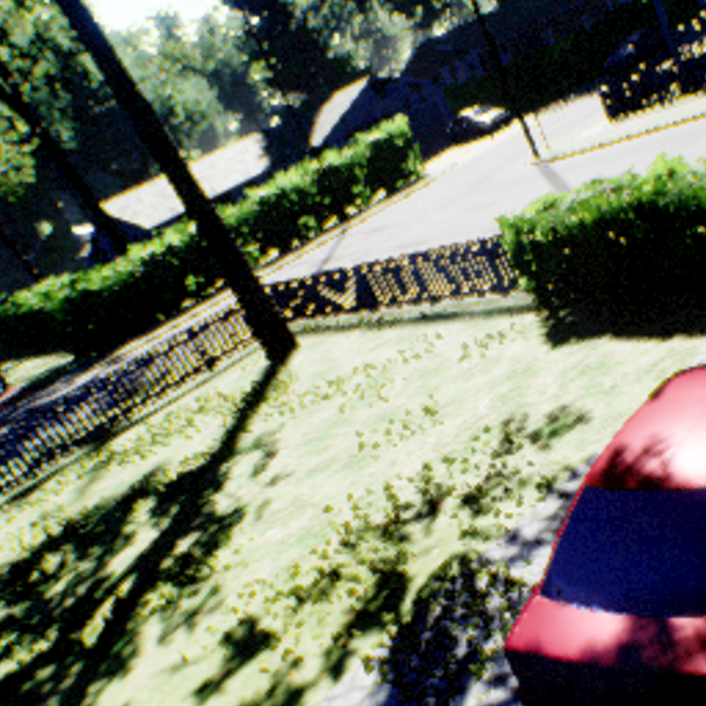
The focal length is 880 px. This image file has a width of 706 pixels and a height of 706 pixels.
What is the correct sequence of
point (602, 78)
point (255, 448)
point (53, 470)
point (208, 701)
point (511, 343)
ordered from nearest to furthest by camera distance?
point (208, 701)
point (511, 343)
point (255, 448)
point (53, 470)
point (602, 78)

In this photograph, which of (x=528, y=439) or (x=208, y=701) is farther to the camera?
(x=528, y=439)

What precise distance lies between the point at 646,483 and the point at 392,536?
16.8 ft

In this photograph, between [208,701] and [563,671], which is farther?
[208,701]

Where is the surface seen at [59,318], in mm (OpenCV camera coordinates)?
(-11611, -1165, 39699)

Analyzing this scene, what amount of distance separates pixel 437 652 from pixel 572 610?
2739 millimetres

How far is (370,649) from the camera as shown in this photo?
26.7 feet

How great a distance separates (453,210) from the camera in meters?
31.5

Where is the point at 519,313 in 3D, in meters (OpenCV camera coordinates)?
(3.13, -0.70, 16.02)

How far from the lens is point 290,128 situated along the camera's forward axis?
2550 inches

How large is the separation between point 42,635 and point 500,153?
3375cm

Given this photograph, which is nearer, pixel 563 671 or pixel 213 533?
pixel 563 671

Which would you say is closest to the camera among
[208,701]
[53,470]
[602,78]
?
[208,701]

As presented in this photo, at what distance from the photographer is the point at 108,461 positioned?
2060cm

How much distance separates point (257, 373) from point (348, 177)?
2568 cm

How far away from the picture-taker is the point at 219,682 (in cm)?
903

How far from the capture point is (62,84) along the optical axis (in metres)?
54.3

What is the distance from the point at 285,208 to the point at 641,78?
60.9 ft

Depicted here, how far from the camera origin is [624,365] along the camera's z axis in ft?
37.3

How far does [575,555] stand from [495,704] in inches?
72.9

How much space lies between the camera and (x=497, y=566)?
27.0ft

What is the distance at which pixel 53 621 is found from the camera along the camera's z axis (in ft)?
42.5

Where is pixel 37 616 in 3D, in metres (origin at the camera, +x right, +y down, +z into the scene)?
(-4.46, 3.90, 13.60)
